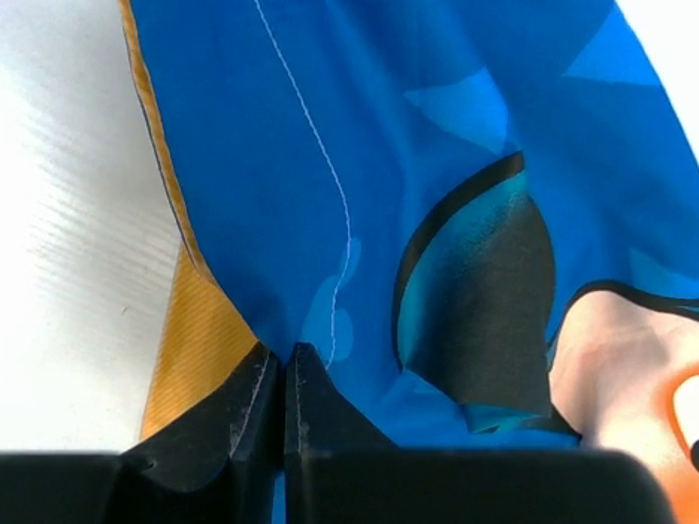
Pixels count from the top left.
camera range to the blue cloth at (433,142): 21 cm
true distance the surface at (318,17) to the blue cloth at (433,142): 6 cm
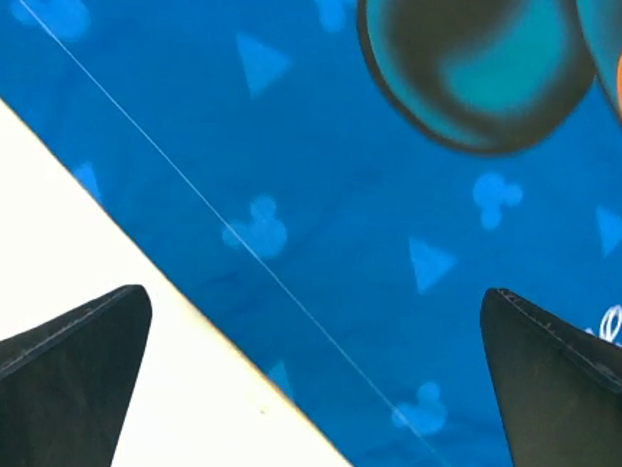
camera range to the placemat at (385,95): 33 cm
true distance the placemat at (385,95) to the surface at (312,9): 6 cm
